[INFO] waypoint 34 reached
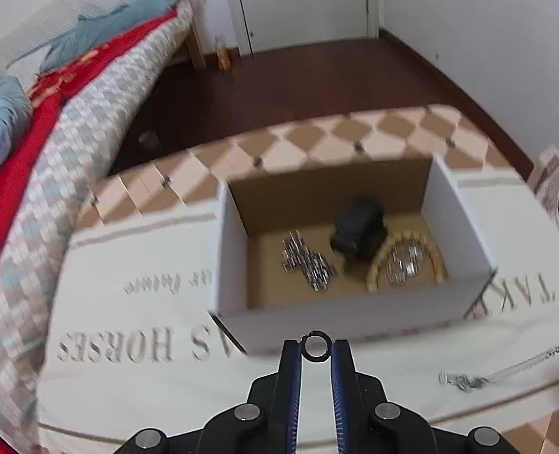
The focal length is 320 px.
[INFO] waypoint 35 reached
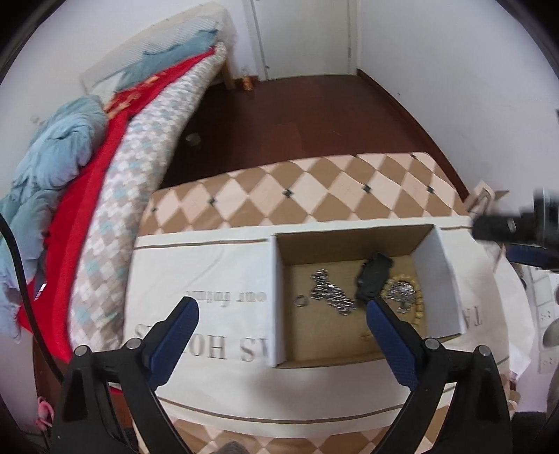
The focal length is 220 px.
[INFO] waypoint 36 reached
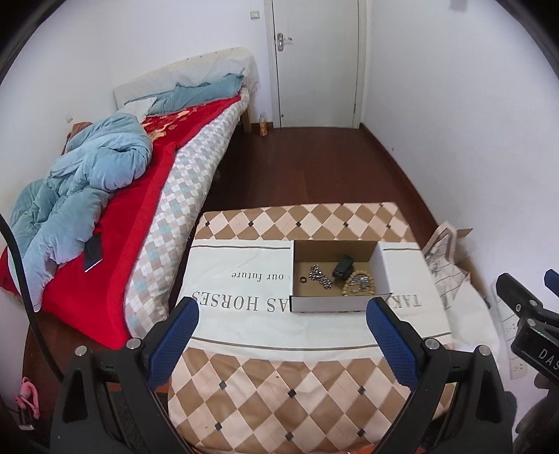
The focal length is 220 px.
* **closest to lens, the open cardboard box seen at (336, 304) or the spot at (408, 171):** The open cardboard box seen at (336, 304).
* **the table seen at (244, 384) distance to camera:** 11.8 inches.
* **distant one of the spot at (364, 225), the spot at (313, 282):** The spot at (364, 225).
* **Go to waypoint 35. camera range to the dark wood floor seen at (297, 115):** 47.3 inches.
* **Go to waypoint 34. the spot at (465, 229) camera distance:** 7.9 inches.
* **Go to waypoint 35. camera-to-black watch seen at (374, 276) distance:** 7.4 inches.
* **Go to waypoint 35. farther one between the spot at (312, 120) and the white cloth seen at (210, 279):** The spot at (312, 120).
